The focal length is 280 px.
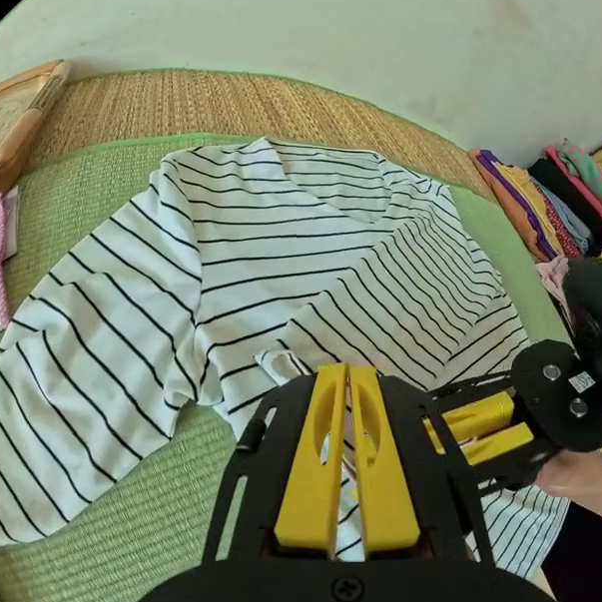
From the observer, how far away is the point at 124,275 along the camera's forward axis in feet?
0.884

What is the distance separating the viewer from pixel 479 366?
0.383 metres

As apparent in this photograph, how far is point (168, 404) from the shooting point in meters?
0.221

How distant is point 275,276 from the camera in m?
0.326

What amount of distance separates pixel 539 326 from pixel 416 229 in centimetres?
44.3

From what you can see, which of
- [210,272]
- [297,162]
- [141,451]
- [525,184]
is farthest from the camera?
[525,184]

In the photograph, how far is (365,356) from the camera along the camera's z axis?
316mm

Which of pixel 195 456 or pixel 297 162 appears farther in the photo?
pixel 297 162

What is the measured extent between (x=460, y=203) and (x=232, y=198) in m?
0.589

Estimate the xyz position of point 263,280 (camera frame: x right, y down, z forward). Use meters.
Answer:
(-0.042, -0.024, 0.317)

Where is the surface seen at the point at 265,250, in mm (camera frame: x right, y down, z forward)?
(-43, -61, 340)

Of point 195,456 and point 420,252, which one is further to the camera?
point 420,252

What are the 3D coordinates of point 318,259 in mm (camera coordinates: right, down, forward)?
(22, -54, 363)

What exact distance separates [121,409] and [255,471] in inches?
7.82

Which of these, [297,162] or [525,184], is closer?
[297,162]

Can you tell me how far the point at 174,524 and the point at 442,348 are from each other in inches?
15.55

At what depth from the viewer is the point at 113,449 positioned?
0.610 ft

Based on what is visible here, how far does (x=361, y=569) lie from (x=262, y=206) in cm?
38.8

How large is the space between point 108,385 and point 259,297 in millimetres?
171

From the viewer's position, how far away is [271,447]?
0.255ft

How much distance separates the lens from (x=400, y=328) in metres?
0.356

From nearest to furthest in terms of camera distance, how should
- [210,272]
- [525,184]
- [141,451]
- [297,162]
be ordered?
[141,451] < [210,272] < [297,162] < [525,184]

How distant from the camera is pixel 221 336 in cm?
26.3
